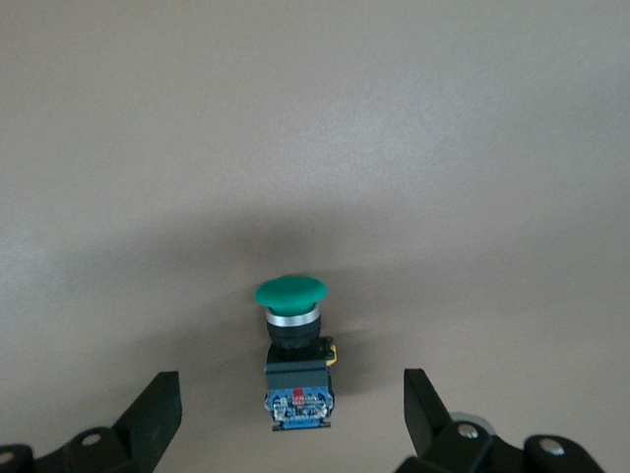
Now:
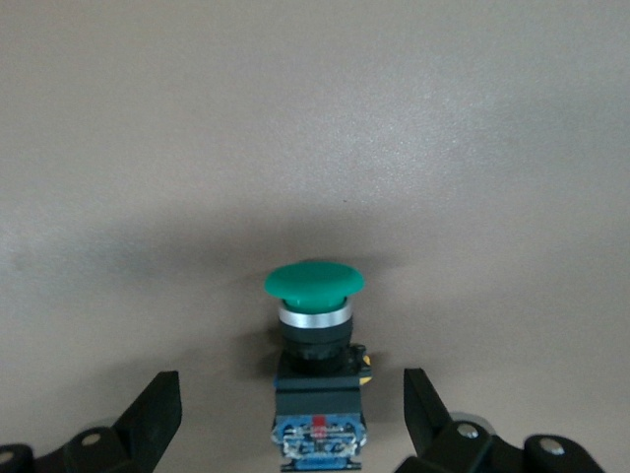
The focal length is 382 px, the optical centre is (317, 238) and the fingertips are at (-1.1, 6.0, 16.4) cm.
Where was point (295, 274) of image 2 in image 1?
[276, 287]
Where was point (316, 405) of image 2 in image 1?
[296, 381]
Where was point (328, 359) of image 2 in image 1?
[302, 348]
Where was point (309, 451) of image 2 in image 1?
[292, 415]
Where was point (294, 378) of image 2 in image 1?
[279, 363]
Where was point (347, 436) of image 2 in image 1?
[319, 402]
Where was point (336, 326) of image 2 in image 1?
[307, 324]
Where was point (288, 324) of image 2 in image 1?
[272, 324]
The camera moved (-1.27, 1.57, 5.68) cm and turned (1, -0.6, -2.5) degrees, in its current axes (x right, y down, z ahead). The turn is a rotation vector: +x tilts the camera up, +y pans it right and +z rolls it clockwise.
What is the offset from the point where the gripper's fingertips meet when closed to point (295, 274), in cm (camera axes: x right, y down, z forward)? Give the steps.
In image 1: (276, 287)
Lens distortion: small
Without the rotation = (276, 287) rotated by (-1, 0.6, 2.5) degrees = (278, 292)
Shift in y = 292 − 274 = 18 px
Pixels from centre = 292 − 238 = 54 px
Depth = (focal length × move down − pixels from centre × move ahead) ÷ shift = (382 × 1.57 − 54 × 5.68) ÷ 18 = (599.74 − 306.72) ÷ 18 = 293.02 ÷ 18 = 16.3 cm
Right of the camera = (x − centre x) × depth ÷ focal length = (295 − 317) × 16.3 ÷ 382 = -0.9 cm
Down from the camera = (y − centre y) × depth ÷ focal length = (274 − 238) × 16.3 ÷ 382 = 1.5 cm
Offset = (right, down, depth) − fingertips = (-0.9, 1.5, 16.3) − (-1.1, 6.0, 16.4) = (0.2, -4.5, -0.1) cm
If I closed now, would that point be between the fingertips? no
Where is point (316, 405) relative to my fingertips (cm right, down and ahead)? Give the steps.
In image 1: (296, 381)
Lens distortion: small
Without the rotation = (296, 381) rotated by (-1, 0.6, 2.5) degrees = (293, 388)
Shift in x = 293 − 316 = -23 px
Pixels from centre = 293 − 317 = -24 px
Depth = (focal length × move right − pixels from centre × move ahead) ÷ shift = (382 × (-1.27) − (-24) × 5.68) ÷ (-23) = (-485.14 − (-136.32)) ÷ (-23) = -348.82 ÷ (-23) = 15.2 cm
Right of the camera = (x − centre x) × depth ÷ focal length = (316 − 317) × 15.2 ÷ 382 = 0.0 cm
Down from the camera = (y − centre y) × depth ÷ focal length = (405 − 238) × 15.2 ÷ 382 = 6.6 cm
Offset = (right, down, depth) − fingertips = (0.0, 6.6, 15.2) − (-1.1, 6.0, 16.4) = (1.1, 0.6, -1.2) cm
If I closed now, would that point be between the fingertips? yes
